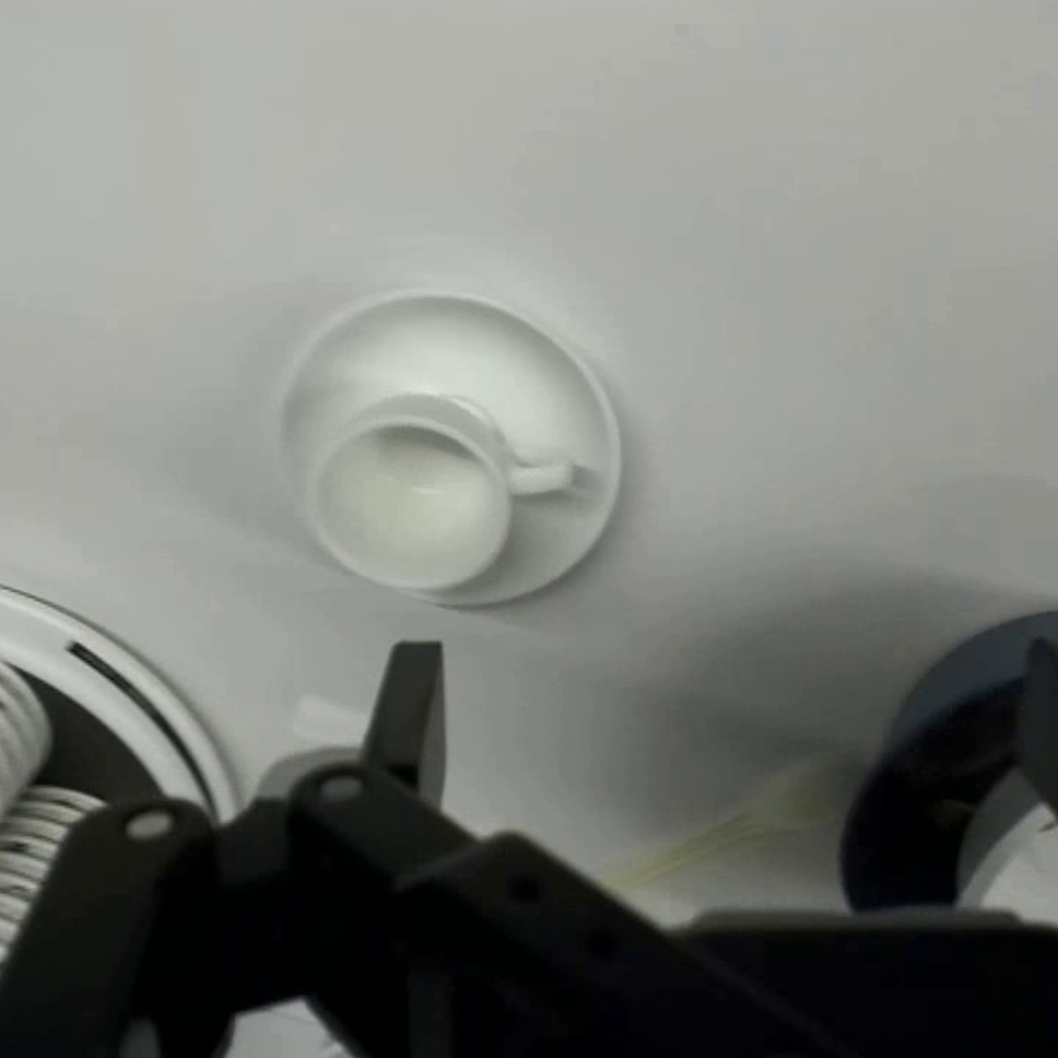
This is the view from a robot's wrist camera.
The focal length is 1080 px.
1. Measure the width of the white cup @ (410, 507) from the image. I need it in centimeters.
That'd be about 7.0 centimeters.
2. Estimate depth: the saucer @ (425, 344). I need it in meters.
It's about 0.372 meters away.
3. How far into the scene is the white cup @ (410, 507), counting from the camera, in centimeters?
It's about 37.3 centimeters away.
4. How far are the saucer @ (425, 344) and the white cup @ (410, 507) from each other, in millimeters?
Roughly 57 millimeters.
